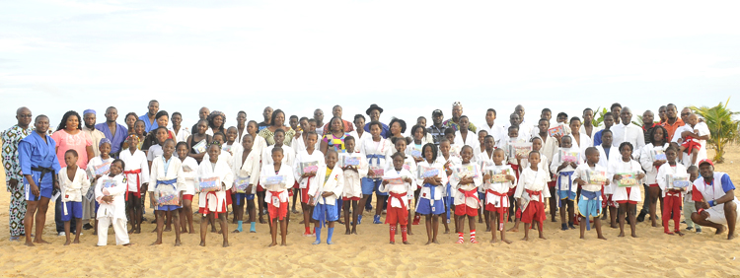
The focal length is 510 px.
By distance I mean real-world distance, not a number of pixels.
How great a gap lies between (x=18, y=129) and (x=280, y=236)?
14.7ft

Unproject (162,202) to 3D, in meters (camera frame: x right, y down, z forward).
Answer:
(-3.21, 0.98, 7.82)

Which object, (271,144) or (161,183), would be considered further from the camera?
(271,144)

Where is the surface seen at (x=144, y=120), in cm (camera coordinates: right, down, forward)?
(-432, -35, 968)

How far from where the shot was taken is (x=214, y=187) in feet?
24.8

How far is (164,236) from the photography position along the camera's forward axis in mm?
8594

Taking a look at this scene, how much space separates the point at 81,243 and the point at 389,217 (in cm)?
492

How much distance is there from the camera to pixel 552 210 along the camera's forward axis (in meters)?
9.66

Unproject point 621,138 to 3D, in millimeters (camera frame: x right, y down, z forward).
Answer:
(4849, -10, 9758)

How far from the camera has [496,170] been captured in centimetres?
803

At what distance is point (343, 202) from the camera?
8.76m

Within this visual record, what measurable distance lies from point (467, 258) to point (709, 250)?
3744 millimetres

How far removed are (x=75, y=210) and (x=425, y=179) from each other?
18.1 feet

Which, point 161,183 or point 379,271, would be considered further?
point 161,183

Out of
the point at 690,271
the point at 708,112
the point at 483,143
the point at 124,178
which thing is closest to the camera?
the point at 690,271

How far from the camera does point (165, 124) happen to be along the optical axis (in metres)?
9.45

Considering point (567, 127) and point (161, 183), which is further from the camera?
point (567, 127)

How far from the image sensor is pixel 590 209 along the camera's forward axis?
27.3 feet

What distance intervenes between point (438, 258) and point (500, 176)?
1751mm

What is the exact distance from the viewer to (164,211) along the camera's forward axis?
8.02m

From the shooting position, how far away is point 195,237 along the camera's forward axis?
335 inches

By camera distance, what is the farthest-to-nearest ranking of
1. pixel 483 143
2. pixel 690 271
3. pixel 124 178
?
pixel 483 143, pixel 124 178, pixel 690 271

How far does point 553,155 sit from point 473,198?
8.36 feet
